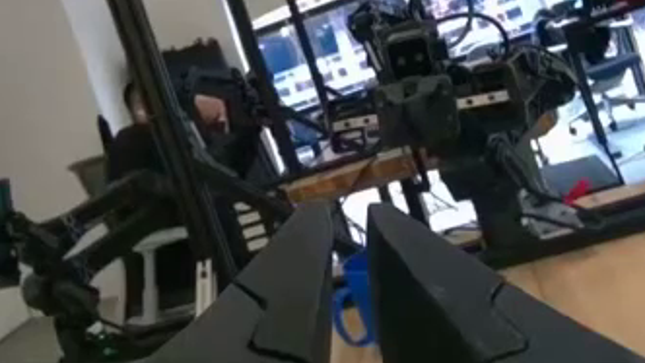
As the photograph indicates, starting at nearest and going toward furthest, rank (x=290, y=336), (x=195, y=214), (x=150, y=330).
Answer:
1. (x=290, y=336)
2. (x=195, y=214)
3. (x=150, y=330)

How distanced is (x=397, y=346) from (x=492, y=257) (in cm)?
70.8

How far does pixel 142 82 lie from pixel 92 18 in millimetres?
3755

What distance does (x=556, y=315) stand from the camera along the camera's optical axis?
7.1 centimetres

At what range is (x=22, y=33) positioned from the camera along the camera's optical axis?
4.009 m

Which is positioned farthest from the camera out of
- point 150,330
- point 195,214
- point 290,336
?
point 150,330

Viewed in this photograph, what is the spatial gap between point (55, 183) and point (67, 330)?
11.475 feet

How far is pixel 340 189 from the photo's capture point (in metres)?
1.909

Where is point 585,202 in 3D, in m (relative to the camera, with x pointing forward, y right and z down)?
(0.857, 0.350, 0.027)

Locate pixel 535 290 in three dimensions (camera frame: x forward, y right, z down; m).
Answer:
(0.684, 0.223, 0.112)

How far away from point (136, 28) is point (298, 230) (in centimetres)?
73.9

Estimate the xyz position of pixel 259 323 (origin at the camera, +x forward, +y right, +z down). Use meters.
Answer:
(0.066, -0.006, 0.014)

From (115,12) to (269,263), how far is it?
2.505 feet

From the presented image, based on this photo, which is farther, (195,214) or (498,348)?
(195,214)

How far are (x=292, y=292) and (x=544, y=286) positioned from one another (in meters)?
0.657

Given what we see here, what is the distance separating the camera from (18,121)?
4101 mm

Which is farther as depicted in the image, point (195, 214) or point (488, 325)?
point (195, 214)

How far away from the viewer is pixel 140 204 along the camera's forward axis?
0.954 metres

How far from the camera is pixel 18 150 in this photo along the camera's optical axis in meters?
4.129

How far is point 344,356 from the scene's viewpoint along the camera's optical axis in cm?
68.1

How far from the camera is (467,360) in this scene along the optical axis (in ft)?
0.222

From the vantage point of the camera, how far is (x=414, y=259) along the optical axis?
0.085 metres
